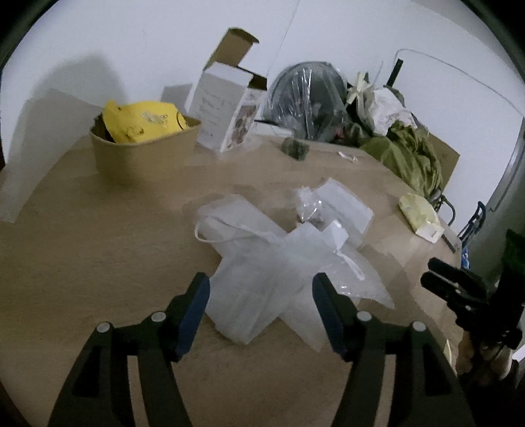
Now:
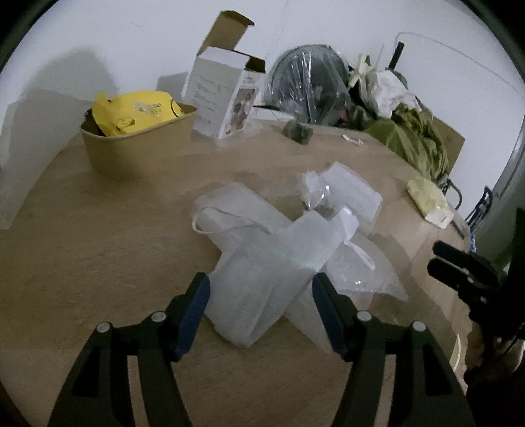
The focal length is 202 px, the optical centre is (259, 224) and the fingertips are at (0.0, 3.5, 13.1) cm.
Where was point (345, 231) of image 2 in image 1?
[335, 243]
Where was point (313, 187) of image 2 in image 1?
[307, 202]
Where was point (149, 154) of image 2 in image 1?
[155, 163]
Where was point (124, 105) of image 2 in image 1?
[133, 114]
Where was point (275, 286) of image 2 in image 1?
[272, 289]
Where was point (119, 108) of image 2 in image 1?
[129, 117]
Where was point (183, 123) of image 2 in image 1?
[187, 136]
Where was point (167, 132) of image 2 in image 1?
[172, 143]
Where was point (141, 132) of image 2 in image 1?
[149, 142]
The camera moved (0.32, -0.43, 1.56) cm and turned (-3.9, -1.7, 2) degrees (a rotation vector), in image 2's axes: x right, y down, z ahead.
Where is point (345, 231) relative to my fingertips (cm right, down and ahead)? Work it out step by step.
Match in image 1: (335, 243)
Lens distortion: small
Corrected for the turn = (335, 243) rotated by (3.9, 1.7, -2) degrees = (342, 227)
Parallax in y = 227 - 231 = -4 px, too small to triangulate
Estimated depth ≈ 14.8 cm
Right of the camera ≈ 6.7 cm
Down from the camera ≈ 0.6 cm
From the fingertips = (right, down, depth) - fingertips = (6.7, 0.6, 14.8) - (0.0, 3.5, 13.1) = (6.7, -2.9, 1.7) cm
Between the fingers? no
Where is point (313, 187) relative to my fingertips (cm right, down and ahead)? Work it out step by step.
Match in image 1: (307, 202)
Lens distortion: small
Corrected for the turn = (307, 202) rotated by (3.9, 1.7, -2) degrees = (313, 186)
Parallax in y = 186 - 187 = -1 px, too small to triangulate
Estimated depth ≈ 16.7 cm
Right of the camera = (x - centre x) * depth / focal length = (313 - 259) * 16.7 / 202 = 4.5 cm
Down from the camera = (y - centre y) * depth / focal length = (187 - 224) * 16.7 / 202 = -3.1 cm
From the fingertips = (right, down, depth) - fingertips = (4.5, -3.1, 16.7) - (0.0, 3.5, 13.1) = (4.5, -6.6, 3.6) cm
Between the fingers? no
